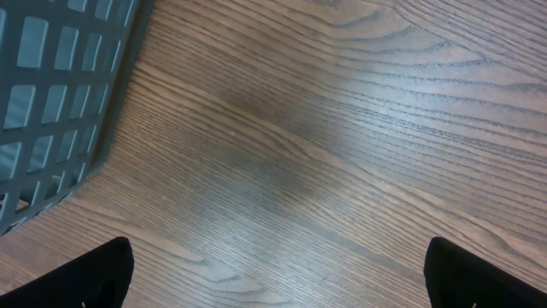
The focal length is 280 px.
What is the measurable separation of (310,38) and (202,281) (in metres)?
0.271

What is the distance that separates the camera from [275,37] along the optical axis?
243mm

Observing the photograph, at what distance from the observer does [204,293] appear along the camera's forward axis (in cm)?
30.5

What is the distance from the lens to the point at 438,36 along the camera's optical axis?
0.743 ft

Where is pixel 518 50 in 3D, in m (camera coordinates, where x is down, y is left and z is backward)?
(-0.084, -0.196, -0.221)

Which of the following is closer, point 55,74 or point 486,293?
point 486,293

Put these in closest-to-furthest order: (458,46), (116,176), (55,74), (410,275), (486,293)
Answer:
(486,293) → (55,74) → (458,46) → (410,275) → (116,176)

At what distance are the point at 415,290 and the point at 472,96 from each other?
0.190 meters

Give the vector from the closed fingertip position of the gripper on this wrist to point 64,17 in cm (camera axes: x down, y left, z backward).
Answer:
(-11.0, 11.6, -5.7)

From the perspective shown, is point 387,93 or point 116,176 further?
point 116,176

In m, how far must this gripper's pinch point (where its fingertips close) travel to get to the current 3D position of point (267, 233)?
0.191

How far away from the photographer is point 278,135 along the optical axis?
260mm

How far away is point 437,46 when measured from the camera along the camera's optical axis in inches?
8.98

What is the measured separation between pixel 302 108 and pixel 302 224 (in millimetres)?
113

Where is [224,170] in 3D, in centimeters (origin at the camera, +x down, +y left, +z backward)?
(1.5, 5.0, -27.3)

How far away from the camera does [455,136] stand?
240 millimetres

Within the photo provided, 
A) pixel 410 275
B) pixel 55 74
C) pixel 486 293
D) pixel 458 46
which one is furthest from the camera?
pixel 410 275

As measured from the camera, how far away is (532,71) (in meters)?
0.222

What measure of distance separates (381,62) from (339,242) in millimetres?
171

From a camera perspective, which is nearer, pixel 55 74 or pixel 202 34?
pixel 55 74

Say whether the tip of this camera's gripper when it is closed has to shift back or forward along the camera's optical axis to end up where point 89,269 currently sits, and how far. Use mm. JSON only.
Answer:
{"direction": "back", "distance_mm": 21}

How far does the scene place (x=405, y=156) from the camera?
0.816 ft

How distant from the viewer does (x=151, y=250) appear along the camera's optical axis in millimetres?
303

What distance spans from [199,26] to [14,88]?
0.149 m

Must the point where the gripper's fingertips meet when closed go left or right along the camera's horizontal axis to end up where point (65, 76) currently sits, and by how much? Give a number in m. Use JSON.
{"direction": "left", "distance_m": 0.130}

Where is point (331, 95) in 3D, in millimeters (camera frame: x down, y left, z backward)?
(-53, -50, -247)

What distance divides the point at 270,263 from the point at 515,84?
0.272 m
